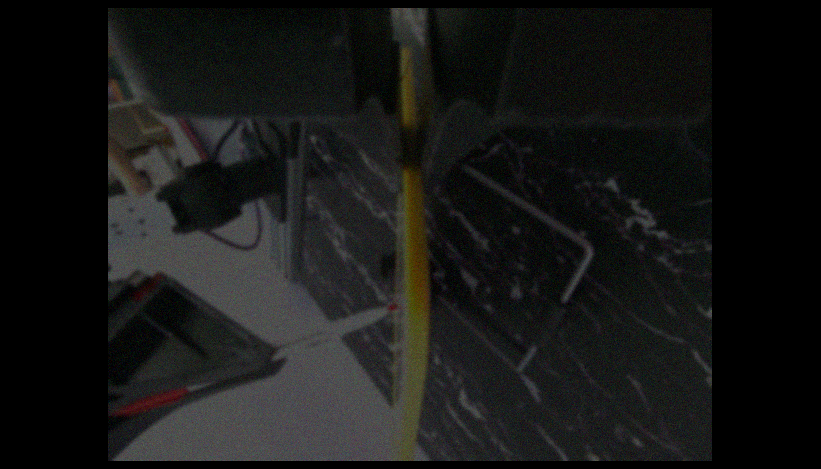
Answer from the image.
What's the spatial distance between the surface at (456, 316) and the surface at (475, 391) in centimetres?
10.0

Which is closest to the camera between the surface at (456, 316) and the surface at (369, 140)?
surface at (369, 140)

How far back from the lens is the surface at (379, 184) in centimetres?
36.7

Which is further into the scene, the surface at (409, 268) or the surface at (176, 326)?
surface at (176, 326)

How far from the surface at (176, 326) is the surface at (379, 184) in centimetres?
21.2

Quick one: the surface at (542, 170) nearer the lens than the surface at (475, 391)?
yes

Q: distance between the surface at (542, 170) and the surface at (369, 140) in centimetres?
15.9

